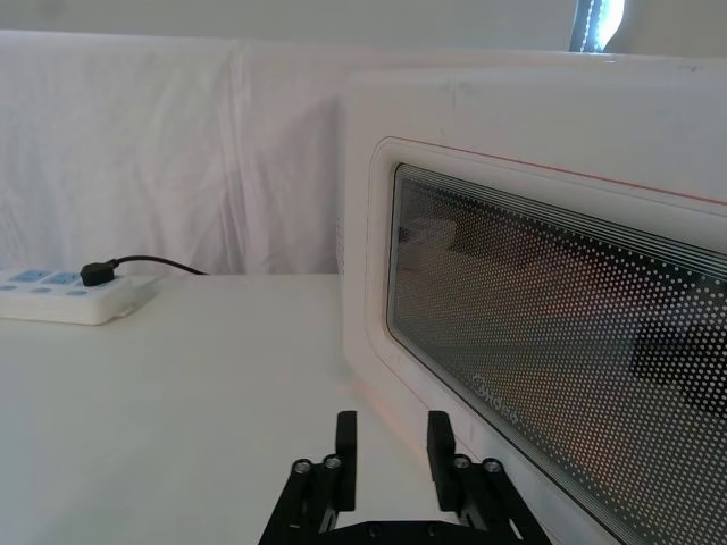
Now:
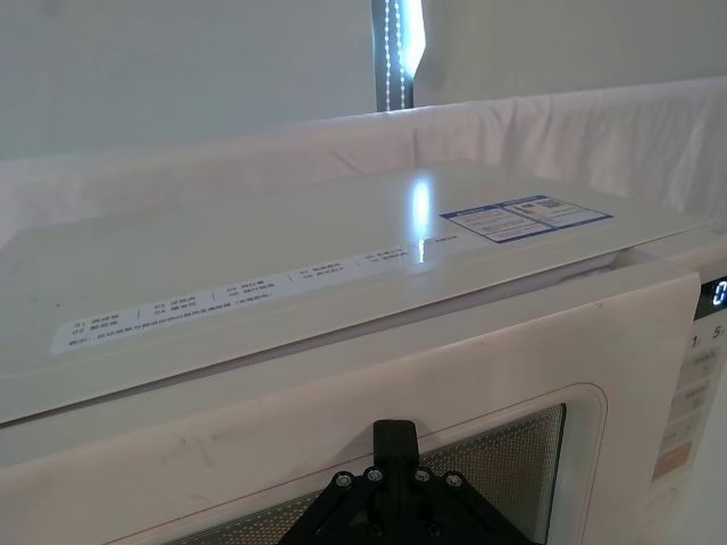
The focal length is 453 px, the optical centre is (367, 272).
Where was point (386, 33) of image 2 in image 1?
[590, 7]
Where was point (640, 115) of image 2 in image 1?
out of view
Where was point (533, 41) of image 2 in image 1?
out of view
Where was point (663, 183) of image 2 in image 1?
out of view
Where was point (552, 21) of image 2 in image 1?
out of view
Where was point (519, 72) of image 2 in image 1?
[708, 54]
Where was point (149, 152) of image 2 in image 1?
[418, 50]
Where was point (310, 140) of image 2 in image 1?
[526, 61]
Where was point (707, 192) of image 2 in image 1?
out of view
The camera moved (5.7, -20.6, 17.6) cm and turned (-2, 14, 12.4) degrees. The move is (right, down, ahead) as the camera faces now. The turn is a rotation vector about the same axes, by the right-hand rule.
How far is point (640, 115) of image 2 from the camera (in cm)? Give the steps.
Same point in image 1: out of view, so can't triangulate
Depth by eye ≈ 64.1 cm
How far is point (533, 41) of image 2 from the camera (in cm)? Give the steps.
Same point in image 1: out of view, so can't triangulate
Depth by eye ≈ 78.6 cm
